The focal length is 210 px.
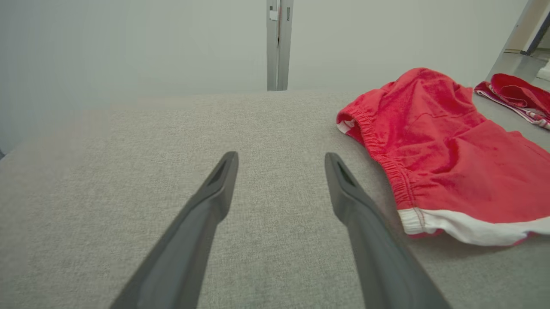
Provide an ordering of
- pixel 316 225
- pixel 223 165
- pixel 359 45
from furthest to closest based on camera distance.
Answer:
pixel 359 45 > pixel 316 225 > pixel 223 165

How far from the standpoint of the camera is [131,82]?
65.8cm

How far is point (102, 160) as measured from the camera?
0.822 feet

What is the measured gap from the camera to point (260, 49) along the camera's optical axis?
677 mm

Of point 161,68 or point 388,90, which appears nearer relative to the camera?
point 388,90

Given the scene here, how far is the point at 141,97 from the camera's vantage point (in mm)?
689

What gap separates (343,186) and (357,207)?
1.1cm

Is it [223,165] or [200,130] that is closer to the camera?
[223,165]

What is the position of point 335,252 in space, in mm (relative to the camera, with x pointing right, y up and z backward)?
(50, -87, -172)

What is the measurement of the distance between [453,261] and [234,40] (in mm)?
697

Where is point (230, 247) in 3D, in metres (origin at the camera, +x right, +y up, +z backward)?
(-0.036, -0.082, -0.172)

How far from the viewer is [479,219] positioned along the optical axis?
0.494 ft

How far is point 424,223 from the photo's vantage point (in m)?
0.154

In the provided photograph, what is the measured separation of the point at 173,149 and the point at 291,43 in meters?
0.574

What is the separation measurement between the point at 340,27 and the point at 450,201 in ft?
2.251

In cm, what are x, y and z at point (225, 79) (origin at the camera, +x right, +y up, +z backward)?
(-16.4, 23.1, -71.0)

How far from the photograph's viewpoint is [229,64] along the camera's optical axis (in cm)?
68.5

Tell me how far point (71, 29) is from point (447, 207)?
874 millimetres

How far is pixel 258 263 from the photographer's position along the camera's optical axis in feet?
0.538

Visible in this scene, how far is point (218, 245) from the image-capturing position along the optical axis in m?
0.173

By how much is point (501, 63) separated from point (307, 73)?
900mm

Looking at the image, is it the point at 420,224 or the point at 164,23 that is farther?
the point at 164,23

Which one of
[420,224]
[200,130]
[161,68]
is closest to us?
[420,224]
